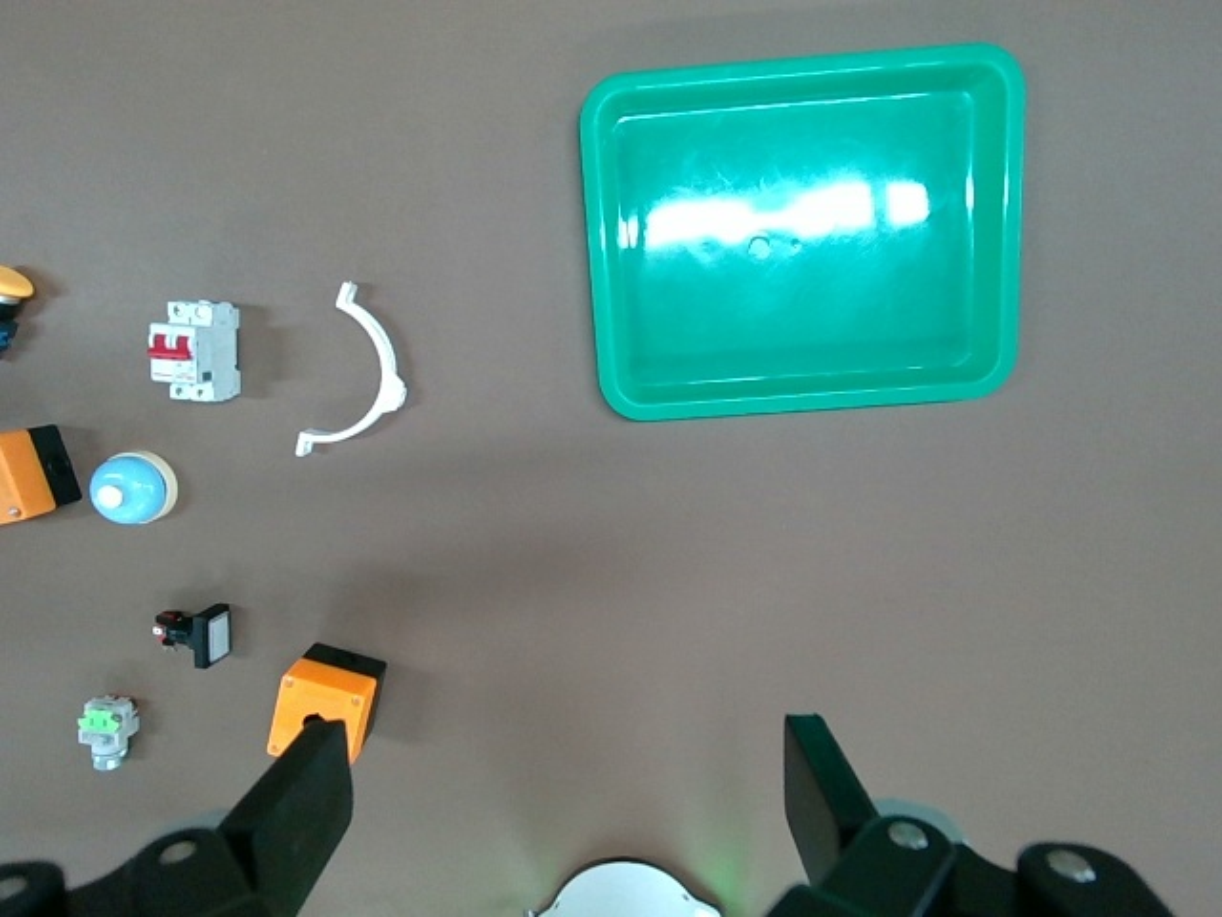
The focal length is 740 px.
10 centimeters wide hole, the green tray pass or not
no
